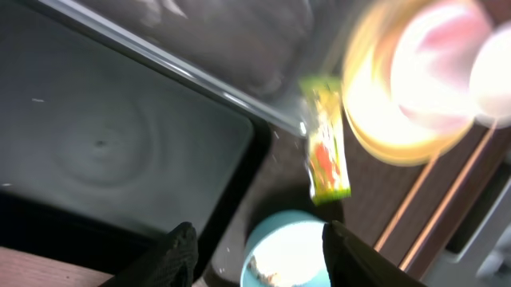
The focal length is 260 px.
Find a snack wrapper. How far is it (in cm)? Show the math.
Position in the image: (330, 188)
Opposite edges: (319, 77), (331, 200)
Size in the image = √((331 − 319)² + (200 − 77)²) = 124 px
Actual size ≈ 13.5 cm
Depth = focal length × actual size ÷ size in the image = 260 × 13.5 ÷ 124 = 28.3 cm
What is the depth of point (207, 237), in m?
0.270
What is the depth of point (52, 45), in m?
0.208
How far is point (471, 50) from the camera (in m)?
0.199
